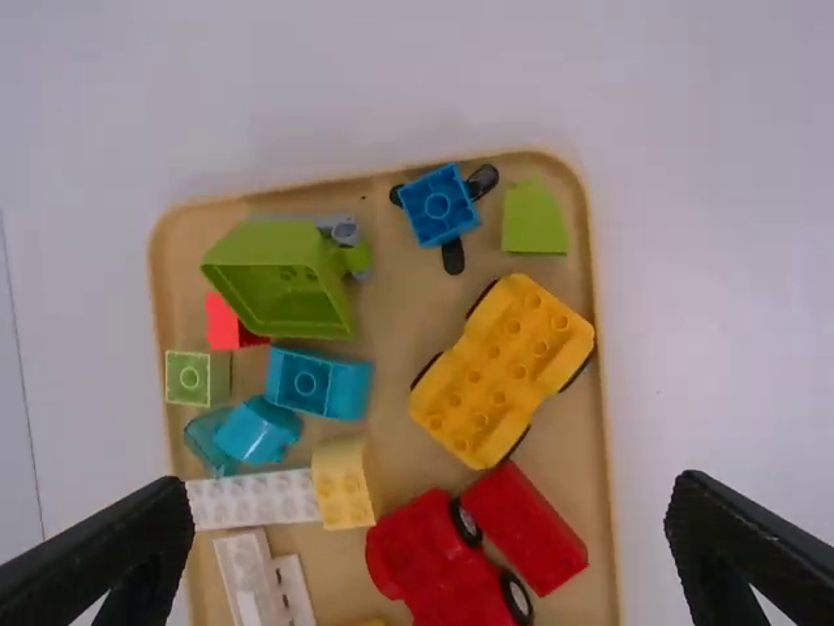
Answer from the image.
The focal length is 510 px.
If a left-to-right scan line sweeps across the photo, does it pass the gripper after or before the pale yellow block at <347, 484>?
after
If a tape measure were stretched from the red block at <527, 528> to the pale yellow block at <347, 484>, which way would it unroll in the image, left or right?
left
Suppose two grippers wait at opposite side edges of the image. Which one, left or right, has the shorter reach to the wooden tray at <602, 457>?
right
